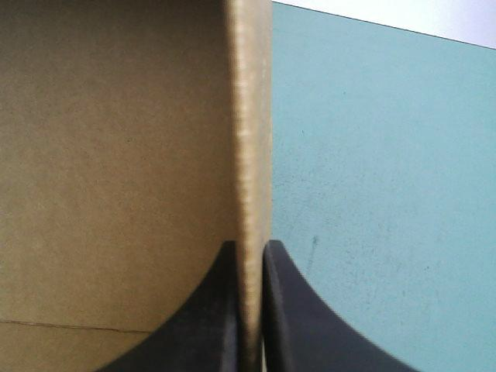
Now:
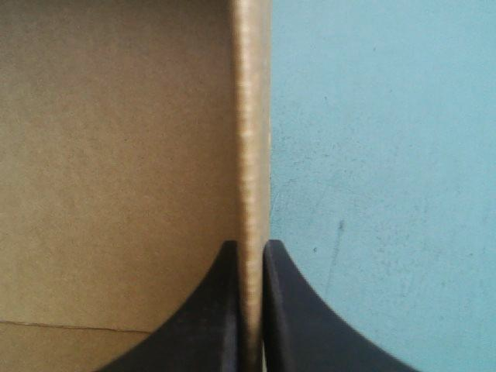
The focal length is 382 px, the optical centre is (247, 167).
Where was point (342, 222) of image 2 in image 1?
[315, 237]
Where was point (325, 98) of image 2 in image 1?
[302, 131]
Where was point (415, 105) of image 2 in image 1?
[379, 140]
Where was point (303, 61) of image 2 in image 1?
[284, 101]
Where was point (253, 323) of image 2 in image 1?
moved
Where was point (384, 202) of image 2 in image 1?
[352, 221]
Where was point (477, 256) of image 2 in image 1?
[432, 270]
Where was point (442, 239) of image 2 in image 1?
[402, 254]
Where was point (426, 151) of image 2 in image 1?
[388, 178]
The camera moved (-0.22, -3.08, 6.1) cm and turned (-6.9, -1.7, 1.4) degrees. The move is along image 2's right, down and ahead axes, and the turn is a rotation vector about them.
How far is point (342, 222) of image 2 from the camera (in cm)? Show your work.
Match in image 1: (315, 237)
Lens distortion: small
With the camera's turn undone = (315, 237) rotated by (6.9, 1.7, -1.4) degrees = (327, 189)
Shift in y = 189 − 222 = -33 px
Pixels from centre = 189 − 167 = 22 px
Depth = (focal length × move down − pixels from centre × move ahead) ÷ shift = (382 × (-3.08) − 22 × 6.1) ÷ (-33) = (-1176.56 − 134.2) ÷ (-33) = -1310.76 ÷ (-33) = 39.7 cm
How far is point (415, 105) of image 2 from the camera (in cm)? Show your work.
Match in image 1: (379, 140)
Lens distortion: small
With the camera's turn undone = (379, 140) rotated by (6.9, 1.7, -1.4) degrees = (393, 89)
Shift in x = 393 − 415 = -22 px
Pixels from centre = 393 − 247 = 146 px
Depth = (focal length × move right − pixels from centre × move ahead) ÷ shift = (382 × (-0.22) − 146 × 6.1) ÷ (-22) = (-84.04 − 890.6) ÷ (-22) = -974.64 ÷ (-22) = 44.3 cm
